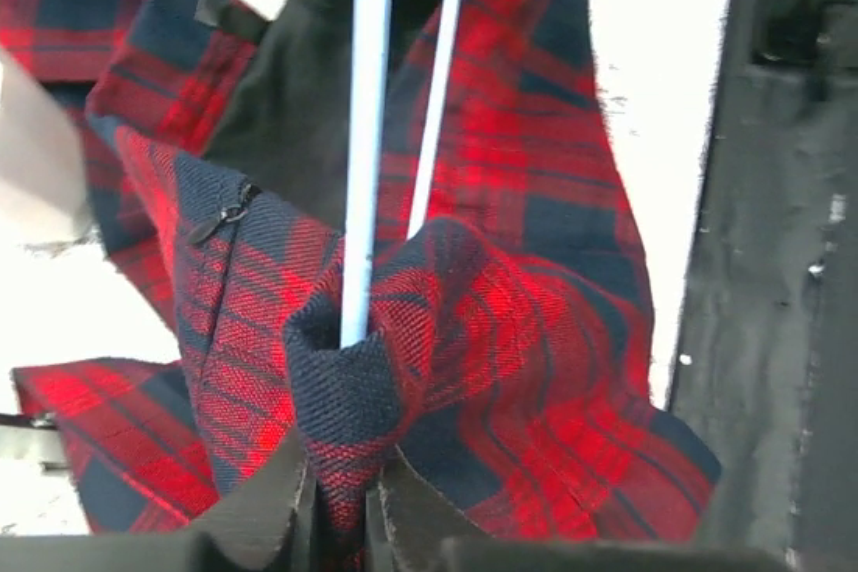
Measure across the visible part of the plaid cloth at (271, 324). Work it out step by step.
Actual size ~ 28.1 cm
Opposite edges: (22, 392), (633, 226)
Size in pixels = sqrt((633 - 22)**2 + (392 - 226)**2) = 633 px
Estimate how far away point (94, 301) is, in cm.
36.2
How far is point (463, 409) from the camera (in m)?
0.170
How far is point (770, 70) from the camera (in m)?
0.334
